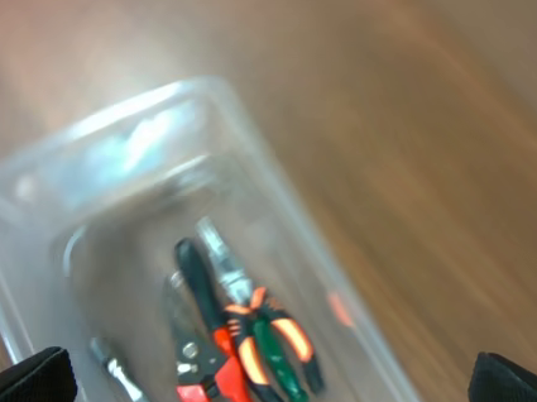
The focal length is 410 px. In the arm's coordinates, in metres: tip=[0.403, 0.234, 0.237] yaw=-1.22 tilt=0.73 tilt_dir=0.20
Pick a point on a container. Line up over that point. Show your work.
Container: at (75, 215)
Where the gripper would land: (232, 351)
Offset right in the picture ≈ -0.136 m
Offset up in the picture ≈ 0.108 m
Picture right, in the arm's axes = (cos(yaw), sin(yaw)) = (cos(-1.22), sin(-1.22)) = (0.344, -0.939)
Picture up, in the arm's axes = (-sin(yaw), cos(yaw)) = (0.939, 0.344)
Move = offset right × picture right + offset up × picture up = -0.136 × (0.344, -0.939) + 0.108 × (0.939, 0.344) = (0.055, 0.165) m
New position = tip + move = (0.403, 0.234) + (0.055, 0.165) = (0.458, 0.399) m
Distance to move = √(0.055² + 0.165²) = 0.174 m
Lined up already (within 0.02 m)? 0.174 ≥ 0.02, so no
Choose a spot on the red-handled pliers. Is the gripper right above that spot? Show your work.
Red-handled pliers: at (209, 371)
Where the gripper would land: (232, 351)
Offset right in the picture ≈ -0.017 m
Offset up in the picture ≈ -0.014 m
Picture right, in the arm's axes = (cos(yaw), sin(yaw)) = (cos(-1.22), sin(-1.22)) = (0.344, -0.939)
Picture up, in the arm's axes = (-sin(yaw), cos(yaw)) = (0.939, 0.344)
Move = offset right × picture right + offset up × picture up = -0.017 × (0.344, -0.939) + (-0.014) × (0.939, 0.344) = (-0.019, 0.011) m
New position = tip + move = (0.403, 0.234) + (-0.019, 0.011) = (0.384, 0.245) m
Distance to move = √((-0.019)² + 0.011²) = 0.022 m
Lined up (within 0.02 m)? 0.022 ≥ 0.02, so no
